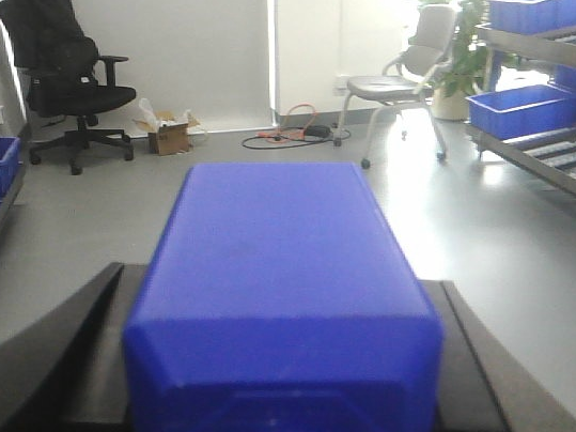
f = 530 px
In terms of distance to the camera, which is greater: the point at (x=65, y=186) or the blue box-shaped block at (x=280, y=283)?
The point at (x=65, y=186)
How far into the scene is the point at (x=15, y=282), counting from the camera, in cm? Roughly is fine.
195 centimeters
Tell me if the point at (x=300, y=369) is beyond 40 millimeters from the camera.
Yes
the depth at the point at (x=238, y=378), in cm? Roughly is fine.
7 centimeters
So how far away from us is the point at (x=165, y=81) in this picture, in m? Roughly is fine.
3.37 meters
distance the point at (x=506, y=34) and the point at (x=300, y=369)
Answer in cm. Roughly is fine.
290 centimeters
